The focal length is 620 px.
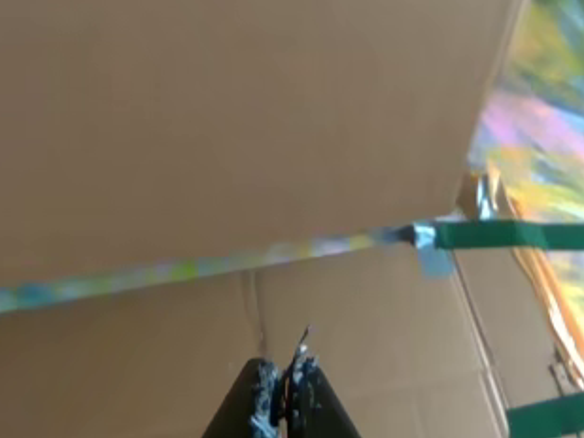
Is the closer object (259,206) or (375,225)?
(259,206)

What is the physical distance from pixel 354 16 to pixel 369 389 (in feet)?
1.737

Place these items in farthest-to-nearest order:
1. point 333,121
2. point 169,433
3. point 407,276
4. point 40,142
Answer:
point 407,276 → point 169,433 → point 333,121 → point 40,142

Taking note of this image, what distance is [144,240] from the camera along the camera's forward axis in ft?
2.735

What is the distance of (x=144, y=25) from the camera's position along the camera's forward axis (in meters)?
0.511

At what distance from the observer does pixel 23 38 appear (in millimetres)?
503

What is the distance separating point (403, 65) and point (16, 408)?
710 millimetres

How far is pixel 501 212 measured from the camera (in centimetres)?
95.6

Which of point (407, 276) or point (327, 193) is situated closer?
point (327, 193)

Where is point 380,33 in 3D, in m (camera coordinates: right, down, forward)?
(0.083, -0.175, 0.567)

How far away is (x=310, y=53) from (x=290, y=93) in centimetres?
5.7

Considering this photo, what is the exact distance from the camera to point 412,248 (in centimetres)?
94.7

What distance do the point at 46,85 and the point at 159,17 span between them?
0.132 m

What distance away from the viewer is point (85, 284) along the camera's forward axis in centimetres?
93.3

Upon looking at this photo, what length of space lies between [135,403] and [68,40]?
0.550 metres

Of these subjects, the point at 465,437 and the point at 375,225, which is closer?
the point at 465,437

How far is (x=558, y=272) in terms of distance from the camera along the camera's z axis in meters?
0.910

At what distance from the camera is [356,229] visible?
2.974 feet

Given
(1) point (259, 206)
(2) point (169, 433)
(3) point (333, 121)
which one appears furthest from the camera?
(2) point (169, 433)

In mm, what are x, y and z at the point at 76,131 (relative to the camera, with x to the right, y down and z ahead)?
(-218, -89, 616)

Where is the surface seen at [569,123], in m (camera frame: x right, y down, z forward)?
(0.464, -0.160, 1.015)

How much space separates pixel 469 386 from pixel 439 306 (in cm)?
11.6

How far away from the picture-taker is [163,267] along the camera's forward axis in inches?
36.51
